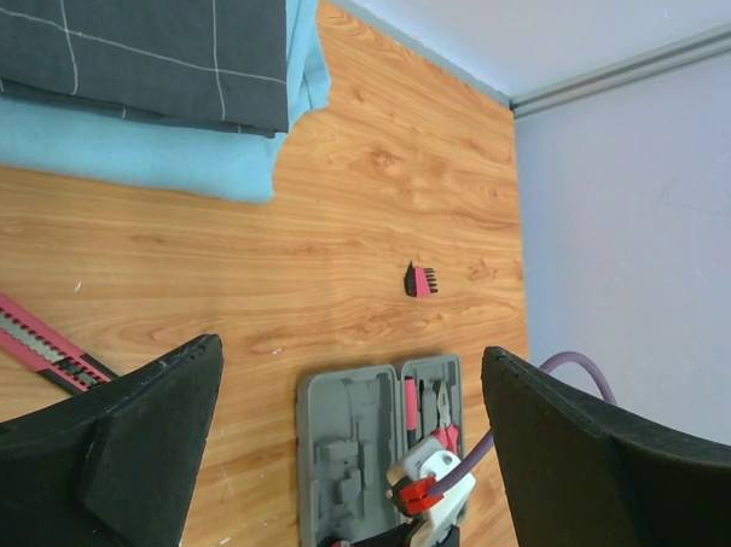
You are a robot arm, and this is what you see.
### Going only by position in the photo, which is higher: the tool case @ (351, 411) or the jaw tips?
In the photo, the jaw tips appear higher than the tool case @ (351, 411).

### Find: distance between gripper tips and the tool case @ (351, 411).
About 13.0 inches straight-line.

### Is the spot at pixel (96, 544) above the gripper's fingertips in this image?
No.

